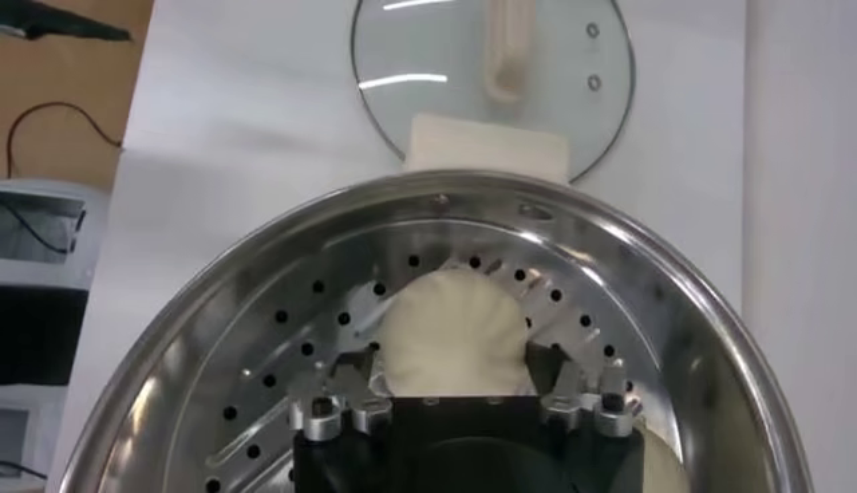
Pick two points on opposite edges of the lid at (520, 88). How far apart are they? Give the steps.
Actual size ~ 27.2 cm
Endpoints: (360, 88), (632, 88)
Size in the image = 632 - 360 = 272 px
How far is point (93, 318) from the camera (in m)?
0.36
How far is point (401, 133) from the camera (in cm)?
40.5
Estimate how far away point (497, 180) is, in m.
0.19
